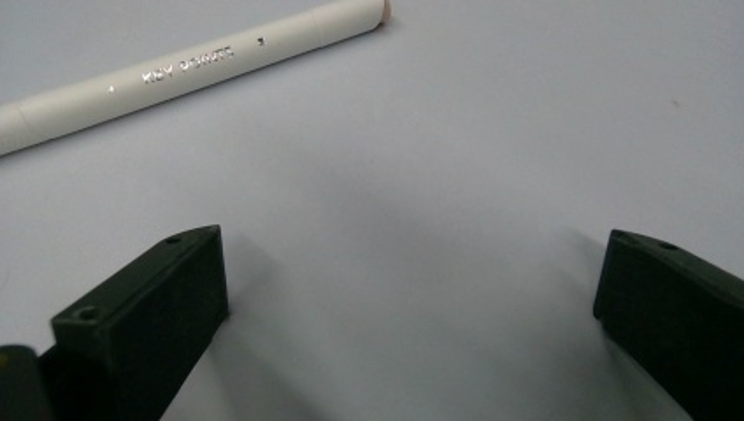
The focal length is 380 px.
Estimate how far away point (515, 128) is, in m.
0.120
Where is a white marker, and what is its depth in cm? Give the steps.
Location: (65, 109)
Opposite edges: (185, 49), (198, 89)
Apparent size = √((198 − 185)² + (89 − 49)²) = 42 px
Physical size ≈ 1.3 cm
Distance = focal length × physical size ÷ apparent size = 380 × 1.3 ÷ 42 = 11.8 cm
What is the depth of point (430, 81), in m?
0.129
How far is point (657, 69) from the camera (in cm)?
13.2
